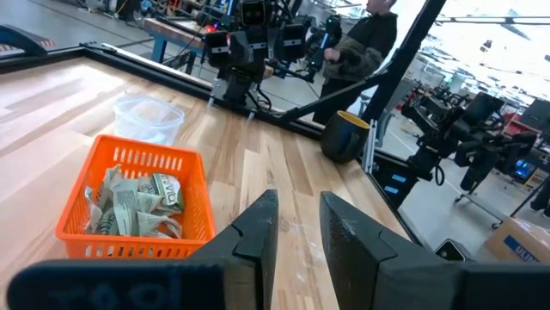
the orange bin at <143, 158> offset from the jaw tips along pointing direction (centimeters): 20.1
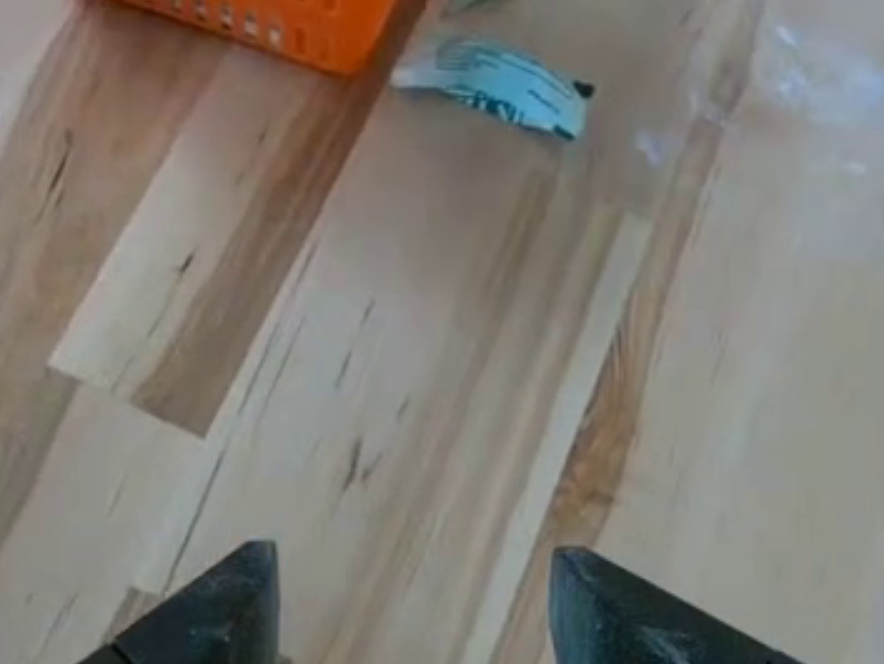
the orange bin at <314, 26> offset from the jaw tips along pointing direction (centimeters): 14.4
